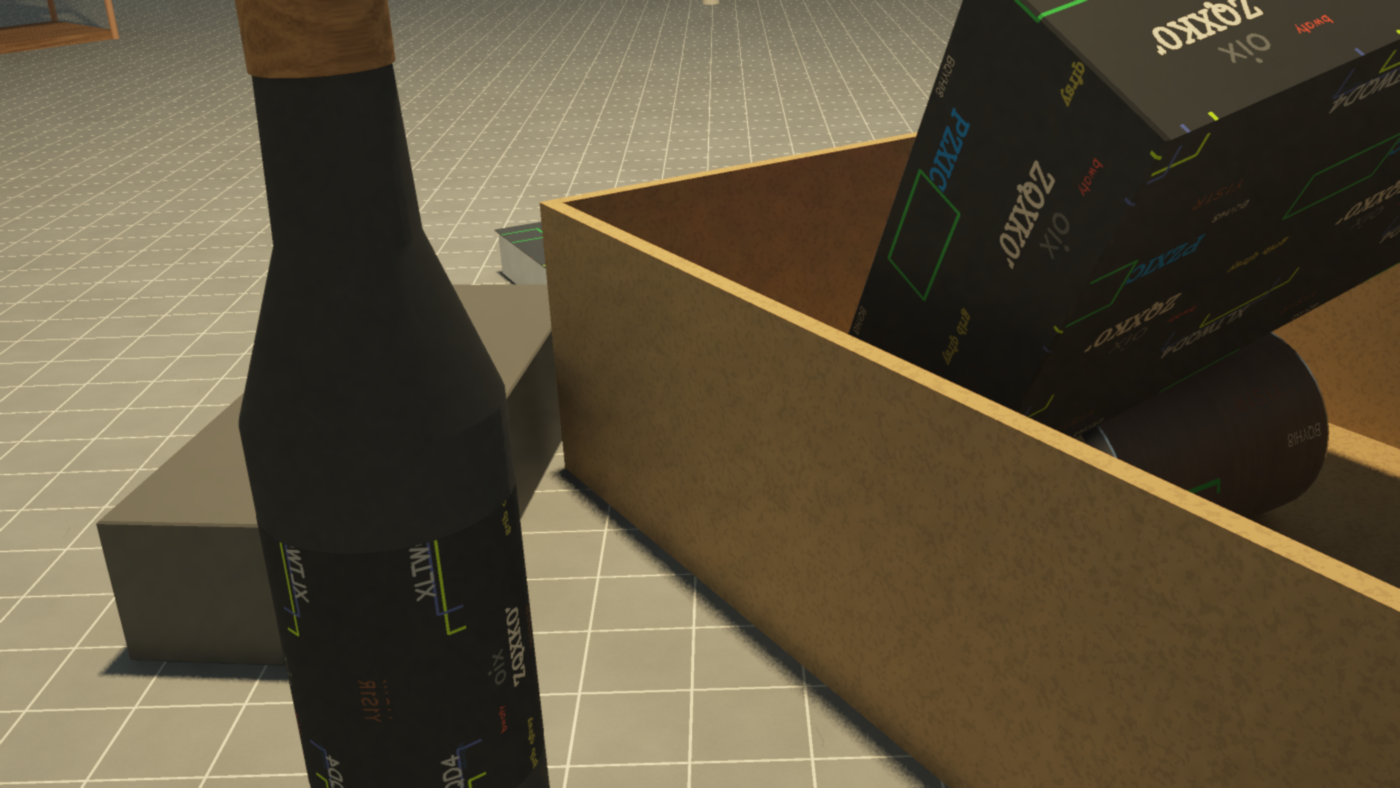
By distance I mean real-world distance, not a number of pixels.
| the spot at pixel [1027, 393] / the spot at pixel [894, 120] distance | 0.91 metres |
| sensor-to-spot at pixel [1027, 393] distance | 0.37 metres |
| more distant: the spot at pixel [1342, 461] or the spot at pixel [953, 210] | the spot at pixel [1342, 461] |
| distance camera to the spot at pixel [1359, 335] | 0.56 metres |
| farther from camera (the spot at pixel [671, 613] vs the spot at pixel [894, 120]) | the spot at pixel [894, 120] |
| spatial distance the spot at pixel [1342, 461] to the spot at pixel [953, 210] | 0.28 metres |
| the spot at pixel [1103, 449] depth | 0.43 metres |
